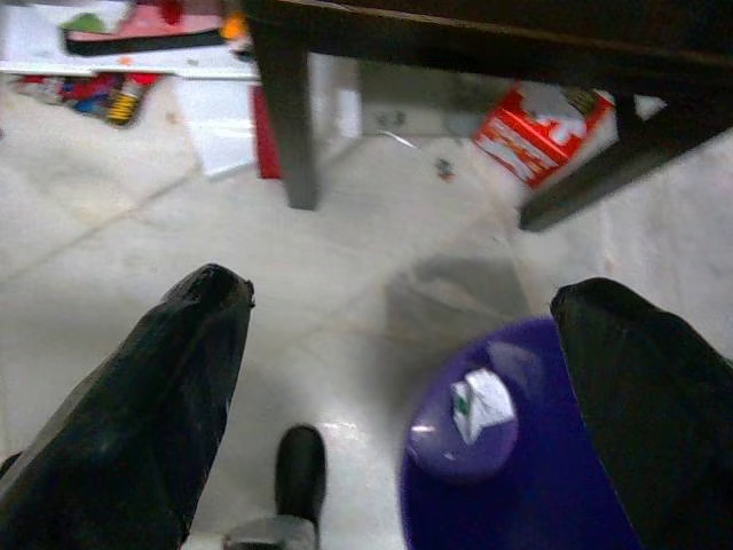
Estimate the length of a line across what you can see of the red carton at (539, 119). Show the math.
Actual size ≈ 11.4 cm
Endpoints: (508, 95), (576, 149)
Size in pixels = √((576 − 508)² + (149 − 95)²) = 87 px
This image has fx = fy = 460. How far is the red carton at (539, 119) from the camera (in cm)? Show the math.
Distance from the camera = focal length × actual size / size in pixels = 460 × 11.4 / 87 = 60.3 cm
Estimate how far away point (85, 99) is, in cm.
62.3
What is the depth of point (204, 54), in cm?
61.7
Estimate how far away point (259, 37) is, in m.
0.28
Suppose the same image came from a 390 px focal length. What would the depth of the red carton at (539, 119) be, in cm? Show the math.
Distance from the camera = focal length × actual size / size in pixels = 390 × 11.4 / 87 = 51.1 cm
